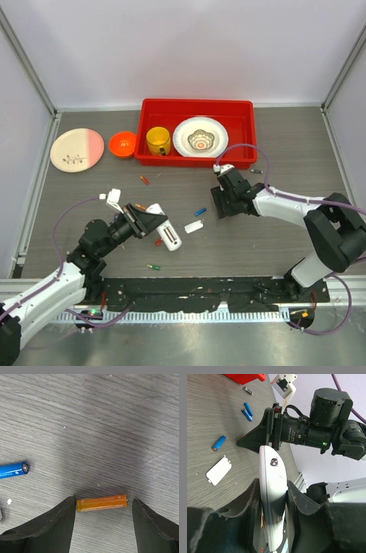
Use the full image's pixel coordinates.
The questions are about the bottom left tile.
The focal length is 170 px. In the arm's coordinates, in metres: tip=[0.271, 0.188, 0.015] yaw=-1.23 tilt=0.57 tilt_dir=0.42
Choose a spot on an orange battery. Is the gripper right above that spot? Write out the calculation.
Orange battery: pixel (101, 502)
Where the gripper would land: (103, 501)
Error right in the picture ≈ -0.001 m
Error up in the picture ≈ 0.000 m
Picture right, in the arm's axes = (cos(yaw), sin(yaw)) = (cos(-1.23), sin(-1.23)) = (0.334, -0.942)
Picture up, in the arm's axes = (-sin(yaw), cos(yaw)) = (0.942, 0.334)
Move = error right · picture right + error up · picture up = -0.001 · (0.334, -0.942) + 0.000 · (0.942, 0.334) = (0.000, 0.001) m
Goal = tip + move = (0.271, 0.188) + (0.000, 0.001) = (0.271, 0.189) m
Length of the move = √(0.000² + 0.001²) = 0.001 m
Lined up (within 0.02 m)? 0.001 < 0.02, so yes
